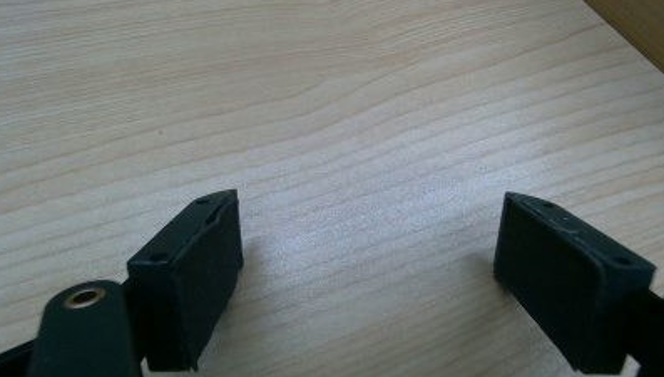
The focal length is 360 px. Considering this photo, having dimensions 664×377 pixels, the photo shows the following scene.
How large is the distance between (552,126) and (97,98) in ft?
0.553

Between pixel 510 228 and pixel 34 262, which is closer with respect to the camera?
pixel 510 228

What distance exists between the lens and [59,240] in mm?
109

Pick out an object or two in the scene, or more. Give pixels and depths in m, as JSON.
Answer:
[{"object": "box", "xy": [648, 30], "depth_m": 0.144}]

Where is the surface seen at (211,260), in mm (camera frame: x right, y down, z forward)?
(-25, 15, 74)

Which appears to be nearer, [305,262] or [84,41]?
[305,262]

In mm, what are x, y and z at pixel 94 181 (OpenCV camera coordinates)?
(-78, -2, 119)

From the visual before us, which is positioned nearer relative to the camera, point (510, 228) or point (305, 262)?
point (510, 228)

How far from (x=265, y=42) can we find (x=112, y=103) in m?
0.063

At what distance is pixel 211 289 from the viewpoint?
0.073 metres

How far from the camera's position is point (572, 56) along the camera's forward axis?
5.81 inches

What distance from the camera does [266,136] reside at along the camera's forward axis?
0.419 ft

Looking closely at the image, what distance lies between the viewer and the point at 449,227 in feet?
0.362

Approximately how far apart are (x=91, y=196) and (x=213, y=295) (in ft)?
0.230

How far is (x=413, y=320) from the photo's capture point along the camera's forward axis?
0.097 meters

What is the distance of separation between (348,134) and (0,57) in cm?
14.5

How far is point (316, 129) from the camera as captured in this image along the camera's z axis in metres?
0.129

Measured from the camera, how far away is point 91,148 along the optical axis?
0.412ft
